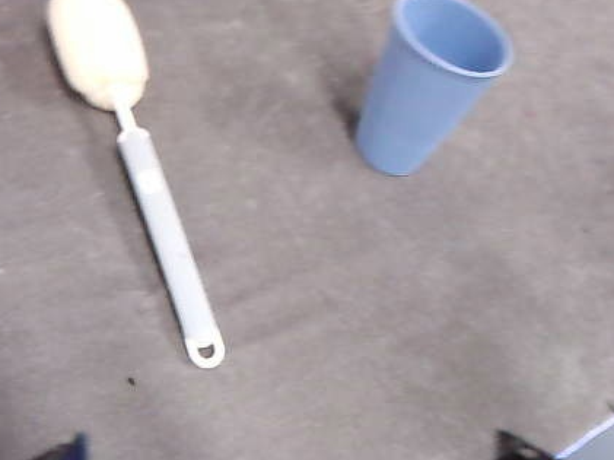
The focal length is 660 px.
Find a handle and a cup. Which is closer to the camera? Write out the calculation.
Handle: at (161, 218), depth ≈ 39.1 cm
Cup: at (412, 95), depth ≈ 44.0 cm
Depths: 39.1 < 44.0
Closer: handle
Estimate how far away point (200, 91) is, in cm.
47.8
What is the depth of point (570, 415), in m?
0.435
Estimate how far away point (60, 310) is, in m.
0.360
